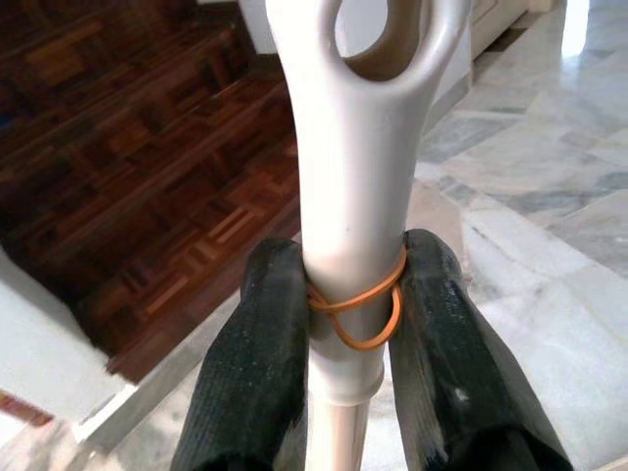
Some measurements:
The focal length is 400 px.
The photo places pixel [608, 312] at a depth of 810 mm.
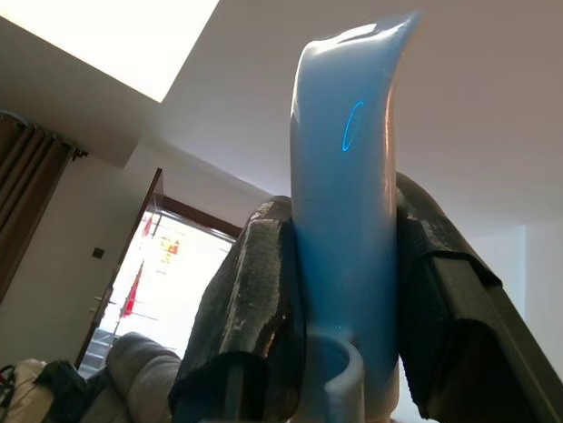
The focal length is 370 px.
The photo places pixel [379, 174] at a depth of 68 mm.
